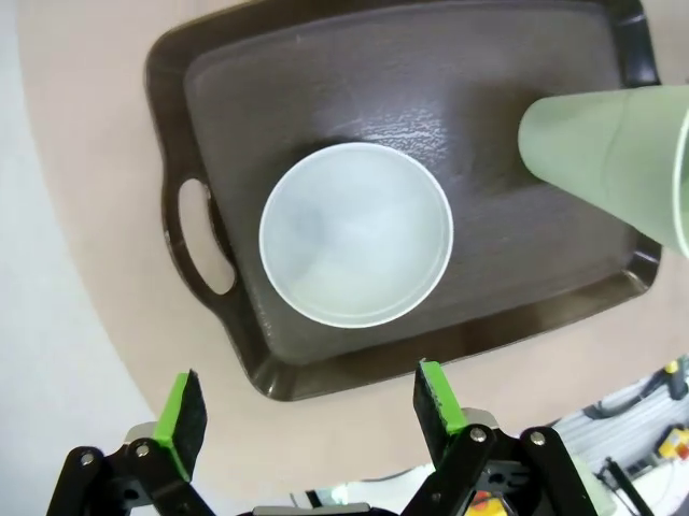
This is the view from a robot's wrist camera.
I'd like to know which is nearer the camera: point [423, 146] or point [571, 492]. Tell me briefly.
Looks like point [571, 492].
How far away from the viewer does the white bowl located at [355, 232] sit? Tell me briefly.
Around 0.267 meters.
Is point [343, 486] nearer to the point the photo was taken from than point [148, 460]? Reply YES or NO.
NO
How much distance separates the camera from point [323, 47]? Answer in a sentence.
It's roughly 0.231 meters from the lens.
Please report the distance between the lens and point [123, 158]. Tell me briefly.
About 0.252 meters.
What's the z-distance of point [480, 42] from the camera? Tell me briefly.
Close to 0.230 meters.
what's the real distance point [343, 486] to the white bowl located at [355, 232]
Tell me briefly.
Best guess: 0.466 meters.
